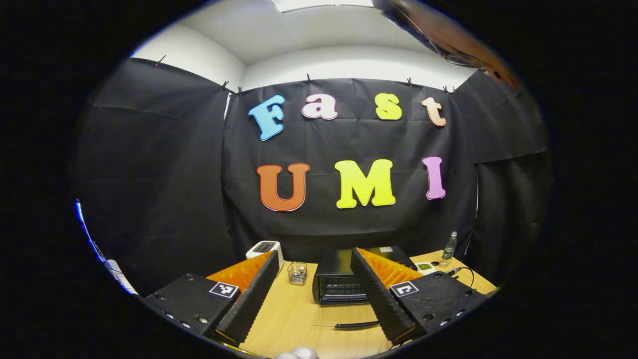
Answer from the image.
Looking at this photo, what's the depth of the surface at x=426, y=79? approximately 0.902 m
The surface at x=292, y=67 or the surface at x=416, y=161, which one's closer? the surface at x=416, y=161
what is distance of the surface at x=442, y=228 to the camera approximately 0.742 m
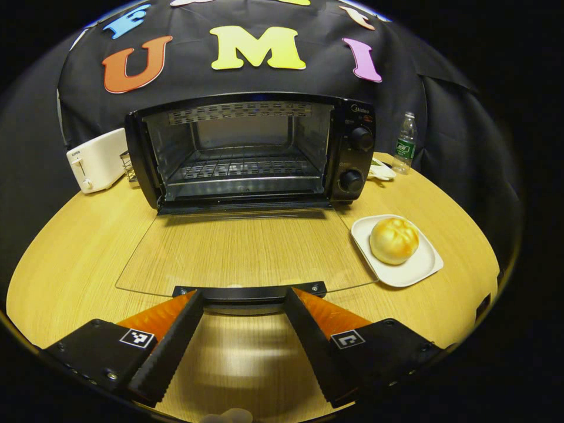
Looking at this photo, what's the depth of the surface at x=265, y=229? approximately 0.251 m
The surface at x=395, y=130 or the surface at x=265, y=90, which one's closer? the surface at x=265, y=90
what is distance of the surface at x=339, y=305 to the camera approximately 0.161 m
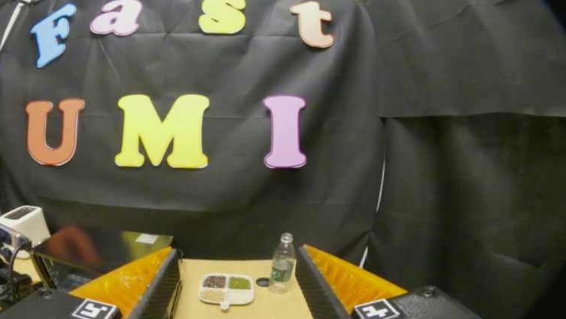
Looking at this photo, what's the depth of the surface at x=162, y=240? approximately 0.558 m
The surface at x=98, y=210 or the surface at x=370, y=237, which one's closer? the surface at x=98, y=210
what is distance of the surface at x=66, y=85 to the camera approximately 0.632 m
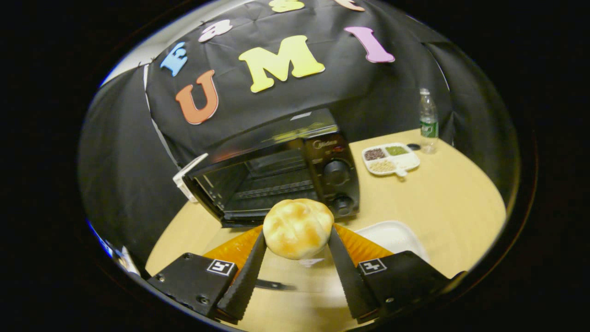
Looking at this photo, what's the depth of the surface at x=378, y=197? approximately 0.294 m
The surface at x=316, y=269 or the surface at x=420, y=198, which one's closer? the surface at x=316, y=269
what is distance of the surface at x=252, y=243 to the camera approximately 0.107 m
